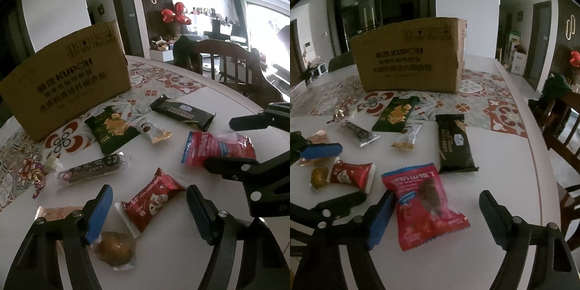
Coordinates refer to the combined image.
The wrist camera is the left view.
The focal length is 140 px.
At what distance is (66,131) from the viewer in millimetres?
217

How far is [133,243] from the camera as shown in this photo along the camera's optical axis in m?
0.095

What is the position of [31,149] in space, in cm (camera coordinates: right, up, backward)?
(-23.6, -0.5, -21.1)

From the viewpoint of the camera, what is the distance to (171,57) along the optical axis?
196.6cm

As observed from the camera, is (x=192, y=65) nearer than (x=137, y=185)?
No

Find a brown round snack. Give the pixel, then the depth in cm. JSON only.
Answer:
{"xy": [115, 247], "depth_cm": 8.6}

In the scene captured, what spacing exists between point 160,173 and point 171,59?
8.049ft

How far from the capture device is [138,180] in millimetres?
138

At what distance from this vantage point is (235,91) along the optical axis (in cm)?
21.5

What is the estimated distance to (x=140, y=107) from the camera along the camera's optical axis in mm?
220

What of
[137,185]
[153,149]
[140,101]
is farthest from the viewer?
[140,101]

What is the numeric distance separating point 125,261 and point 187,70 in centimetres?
37.4

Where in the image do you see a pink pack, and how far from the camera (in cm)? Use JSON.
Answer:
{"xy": [58, 213], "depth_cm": 9.9}

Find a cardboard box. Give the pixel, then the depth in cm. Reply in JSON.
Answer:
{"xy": [66, 78], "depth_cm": 17.9}

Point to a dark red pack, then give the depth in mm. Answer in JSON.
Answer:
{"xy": [151, 204], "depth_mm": 103}

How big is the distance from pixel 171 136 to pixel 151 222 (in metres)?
0.105

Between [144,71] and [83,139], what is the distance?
247 mm

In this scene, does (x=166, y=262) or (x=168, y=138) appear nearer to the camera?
(x=166, y=262)

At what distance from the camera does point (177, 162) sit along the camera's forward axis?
0.474 ft

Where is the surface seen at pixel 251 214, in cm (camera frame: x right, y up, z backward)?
(6.5, -4.2, -5.6)

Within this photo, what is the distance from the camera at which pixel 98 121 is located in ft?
0.638
